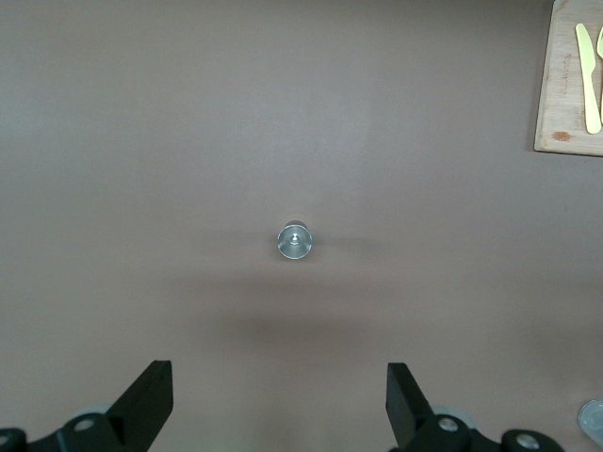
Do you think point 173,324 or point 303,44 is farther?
point 173,324

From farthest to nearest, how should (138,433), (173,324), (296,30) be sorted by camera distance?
1. (173,324)
2. (296,30)
3. (138,433)

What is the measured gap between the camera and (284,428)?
2.176 ft

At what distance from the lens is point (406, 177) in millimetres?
608

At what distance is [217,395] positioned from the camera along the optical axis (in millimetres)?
652

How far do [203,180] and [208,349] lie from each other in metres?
0.296

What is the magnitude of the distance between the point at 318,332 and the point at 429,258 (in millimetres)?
231

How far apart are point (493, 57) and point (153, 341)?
74.4 centimetres

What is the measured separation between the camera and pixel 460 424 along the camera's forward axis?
10.4cm

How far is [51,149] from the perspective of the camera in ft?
1.949

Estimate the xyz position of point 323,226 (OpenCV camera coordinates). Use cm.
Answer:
(3.2, -0.6, 61.7)

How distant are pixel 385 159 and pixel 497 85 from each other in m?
0.217

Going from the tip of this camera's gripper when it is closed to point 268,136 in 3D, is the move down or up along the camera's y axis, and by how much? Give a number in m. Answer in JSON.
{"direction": "up", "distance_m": 0.216}

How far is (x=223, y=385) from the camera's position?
0.650m

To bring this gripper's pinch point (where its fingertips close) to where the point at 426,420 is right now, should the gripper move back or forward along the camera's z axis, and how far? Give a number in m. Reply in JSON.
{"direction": "back", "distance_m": 0.047}

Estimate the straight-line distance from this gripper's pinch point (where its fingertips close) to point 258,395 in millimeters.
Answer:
549

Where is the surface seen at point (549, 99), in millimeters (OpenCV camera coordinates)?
(392, -209, 579)

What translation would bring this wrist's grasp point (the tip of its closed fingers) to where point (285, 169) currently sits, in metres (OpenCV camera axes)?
(-0.022, -0.161, 0.439)

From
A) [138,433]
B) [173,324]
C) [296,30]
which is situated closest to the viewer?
[138,433]

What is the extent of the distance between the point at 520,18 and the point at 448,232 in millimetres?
358

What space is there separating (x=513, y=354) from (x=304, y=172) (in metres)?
0.493

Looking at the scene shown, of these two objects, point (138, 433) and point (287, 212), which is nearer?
point (138, 433)

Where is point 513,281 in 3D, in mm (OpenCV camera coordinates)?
(365, 89, 633)

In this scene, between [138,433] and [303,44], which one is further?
[303,44]

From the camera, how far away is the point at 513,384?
657 mm

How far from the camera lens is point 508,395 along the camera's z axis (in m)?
0.660

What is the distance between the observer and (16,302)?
0.625 m
